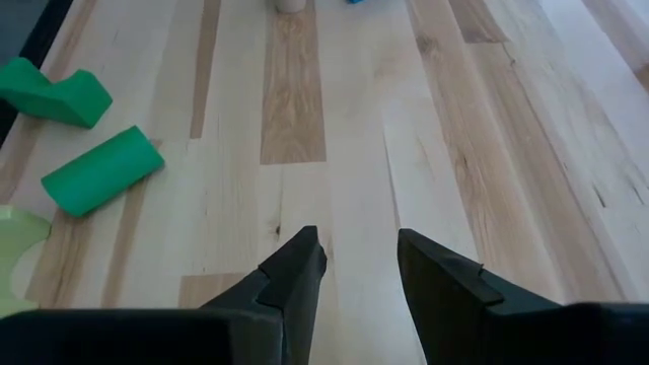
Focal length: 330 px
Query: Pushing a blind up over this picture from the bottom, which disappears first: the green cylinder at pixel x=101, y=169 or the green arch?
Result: the green cylinder
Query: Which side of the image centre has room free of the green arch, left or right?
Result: right
